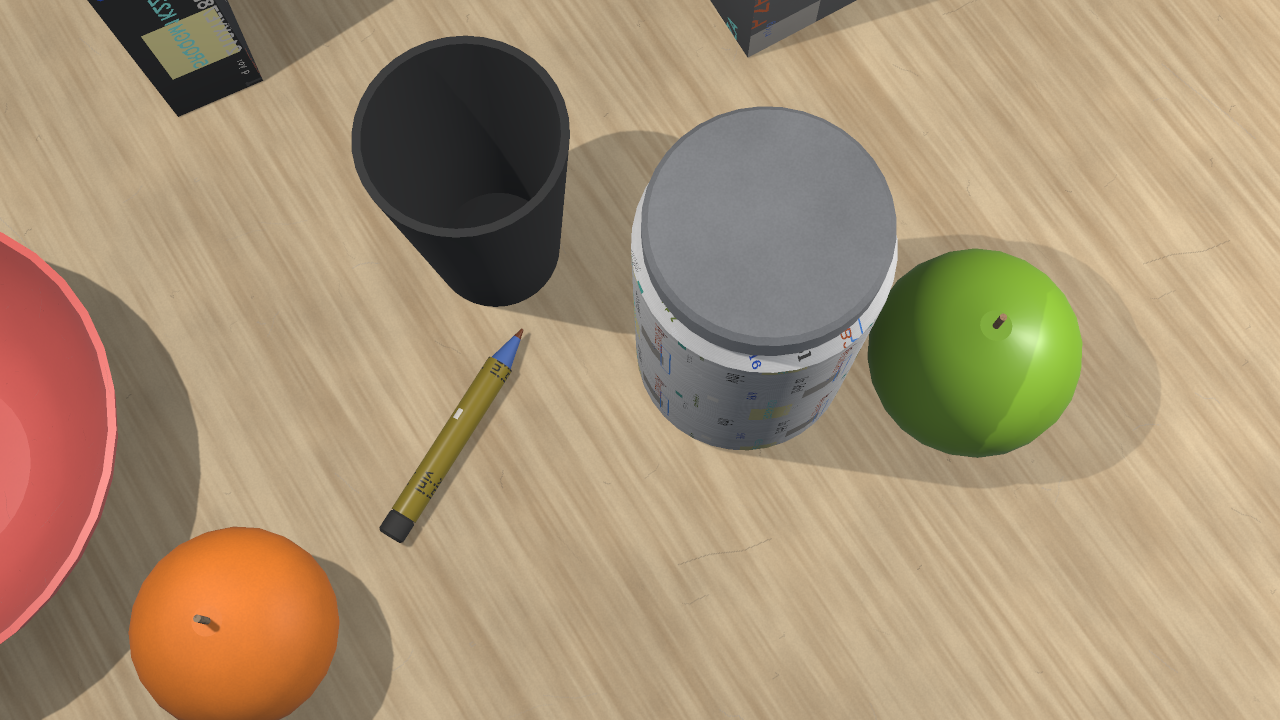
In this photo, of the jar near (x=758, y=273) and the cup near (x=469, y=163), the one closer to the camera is the jar.
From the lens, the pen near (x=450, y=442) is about 52 cm away.
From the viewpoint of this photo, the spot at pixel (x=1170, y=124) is 57 cm away.
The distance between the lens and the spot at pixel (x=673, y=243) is 40 cm.
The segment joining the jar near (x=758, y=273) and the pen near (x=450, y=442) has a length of 17 cm.
